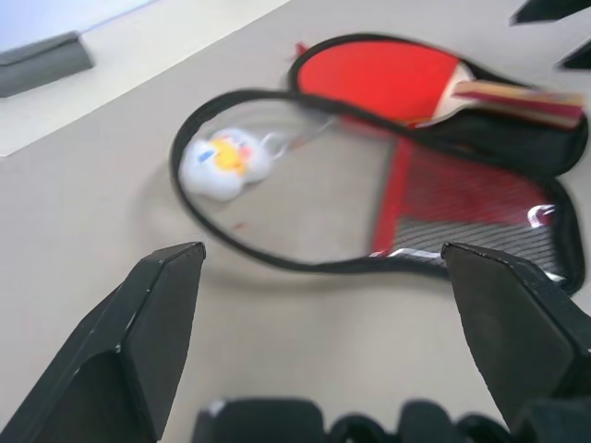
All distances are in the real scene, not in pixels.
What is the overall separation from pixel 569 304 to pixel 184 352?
0.08 meters

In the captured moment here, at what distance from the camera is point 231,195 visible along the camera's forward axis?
27.5 centimetres

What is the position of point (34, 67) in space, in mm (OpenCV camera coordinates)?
(-338, -203, 460)

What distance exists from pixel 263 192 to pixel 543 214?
0.21 metres

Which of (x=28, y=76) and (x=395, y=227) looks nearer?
(x=395, y=227)

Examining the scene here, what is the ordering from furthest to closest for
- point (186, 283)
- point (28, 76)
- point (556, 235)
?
point (28, 76) > point (556, 235) > point (186, 283)

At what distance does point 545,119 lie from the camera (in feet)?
1.00

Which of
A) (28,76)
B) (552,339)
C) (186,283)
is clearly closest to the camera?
(552,339)

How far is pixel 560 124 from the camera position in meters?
0.30

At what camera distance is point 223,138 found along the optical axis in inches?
10.71

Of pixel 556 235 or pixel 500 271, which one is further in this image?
pixel 556 235

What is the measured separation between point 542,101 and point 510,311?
304 mm

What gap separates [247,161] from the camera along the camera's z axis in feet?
0.89

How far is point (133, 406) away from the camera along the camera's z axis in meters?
0.06

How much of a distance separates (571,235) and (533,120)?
0.12 metres

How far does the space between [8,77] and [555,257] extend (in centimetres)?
61.1

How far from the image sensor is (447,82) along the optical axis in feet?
1.15

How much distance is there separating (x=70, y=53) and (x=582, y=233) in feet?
1.96

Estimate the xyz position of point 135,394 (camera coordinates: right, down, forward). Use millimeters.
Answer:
(-28, 29, 62)

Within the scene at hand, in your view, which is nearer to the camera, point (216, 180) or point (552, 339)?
point (552, 339)

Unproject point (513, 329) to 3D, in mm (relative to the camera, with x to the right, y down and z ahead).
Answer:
(44, 21, 72)

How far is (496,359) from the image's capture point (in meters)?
0.08

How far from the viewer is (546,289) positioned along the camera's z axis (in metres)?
0.07
